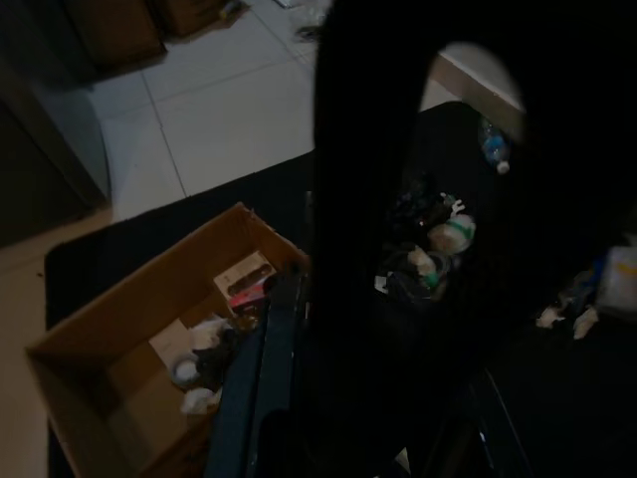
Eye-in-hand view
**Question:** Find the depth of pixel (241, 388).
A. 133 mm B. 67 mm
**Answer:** B. 67 mm

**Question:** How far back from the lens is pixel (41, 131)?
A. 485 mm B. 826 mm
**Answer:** B. 826 mm

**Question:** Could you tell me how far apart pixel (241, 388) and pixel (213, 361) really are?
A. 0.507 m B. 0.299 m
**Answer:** A. 0.507 m

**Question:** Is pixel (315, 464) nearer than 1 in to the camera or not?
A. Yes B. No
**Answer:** B. No

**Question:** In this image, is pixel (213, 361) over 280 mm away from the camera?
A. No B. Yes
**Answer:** B. Yes

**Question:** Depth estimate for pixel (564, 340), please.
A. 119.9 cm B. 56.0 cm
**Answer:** B. 56.0 cm

